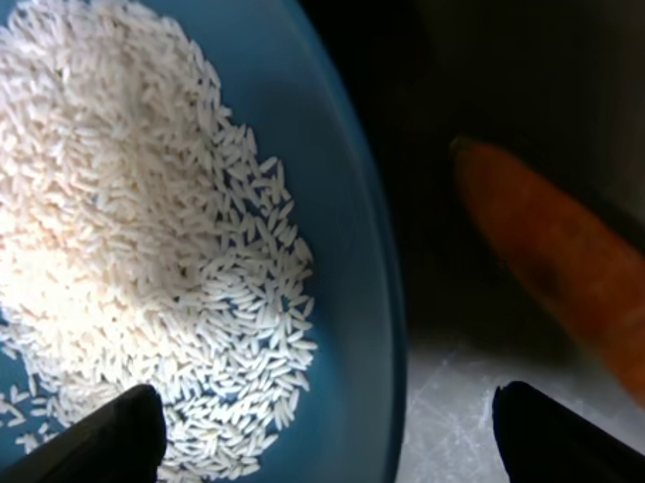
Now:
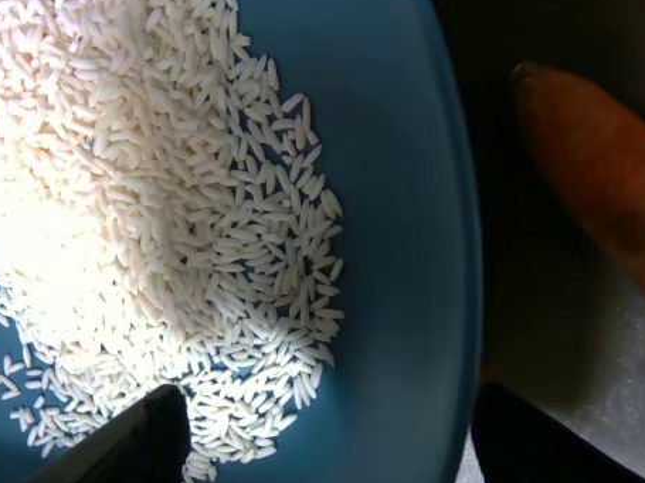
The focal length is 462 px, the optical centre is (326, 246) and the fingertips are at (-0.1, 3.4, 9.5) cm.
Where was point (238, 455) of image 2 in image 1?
[226, 472]
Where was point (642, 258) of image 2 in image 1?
[555, 298]
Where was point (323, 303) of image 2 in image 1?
[299, 336]
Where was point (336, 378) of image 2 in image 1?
[310, 399]
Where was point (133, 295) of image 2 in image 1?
[131, 330]
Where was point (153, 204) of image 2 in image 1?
[149, 251]
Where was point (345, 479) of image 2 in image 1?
out of view
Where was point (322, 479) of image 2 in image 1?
out of view
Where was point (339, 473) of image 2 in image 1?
out of view
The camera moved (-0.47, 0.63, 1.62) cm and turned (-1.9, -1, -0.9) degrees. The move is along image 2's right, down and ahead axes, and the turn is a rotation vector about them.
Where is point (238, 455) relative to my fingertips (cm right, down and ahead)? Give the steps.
Match in image 1: (226, 472)
Lens distortion: small
Corrected for the turn = (226, 472) rotated by (1.9, 1, 0.9) degrees = (233, 451)
Disparity in x = 233 - 238 = -5 px, too small to triangulate
Estimated depth: about 11.9 cm
Right of the camera = (x - centre x) * depth / focal length = (238 - 326) * 11.9 / 462 = -2.3 cm
Down from the camera = (y - centre y) * depth / focal length = (455 - 246) * 11.9 / 462 = 5.4 cm
From the fingertips = (right, down, depth) - fingertips = (-2.3, 5.4, 11.9) - (-0.1, 3.4, 9.5) = (-2.2, 2.0, 2.4) cm
Between the fingers? no
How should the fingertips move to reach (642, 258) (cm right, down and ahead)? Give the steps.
Match in image 1: (555, 298)
Lens distortion: small
Corrected for the turn = (555, 298) rotated by (1.9, 1, 0.9) degrees = (564, 287)
Disparity in x = 564 - 642 = -78 px
Pixels from centre = 564 - 326 = 238 px
Depth = (focal length * move right - pixels from centre * move ahead) / disparity = (462 * (-0.47) - 238 * 1.62) / (-78) = (-217.14 - 385.56) / (-78) = -602.7 / (-78) = 7.7 cm
Right of the camera = (x - centre x) * depth / focal length = (642 - 326) * 7.7 / 462 = 5.3 cm
Down from the camera = (y - centre y) * depth / focal length = (258 - 246) * 7.7 / 462 = 0.2 cm
From the fingertips = (right, down, depth) - fingertips = (5.3, 0.2, 7.7) - (-0.1, 3.4, 9.5) = (5.4, -3.2, -1.8) cm
Between the fingers? no
